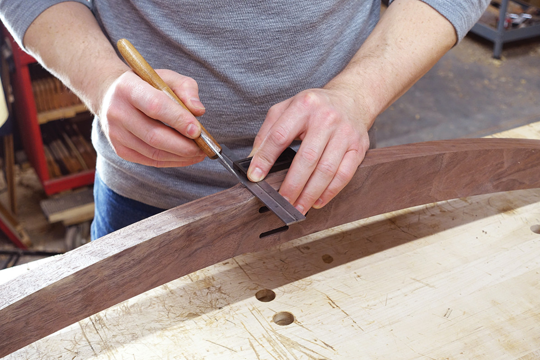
Query: Which spans more at its longest, the marking knife or the wooden knife handle?
Result: The marking knife
Query: How much is the distance from the wooden knife handle at (164, 87) to the marking knife at (210, 142)?
Result: 2.7 inches
Query: Looking at this photo, what's the depth of the wooden knife handle?
Result: 28.2 inches
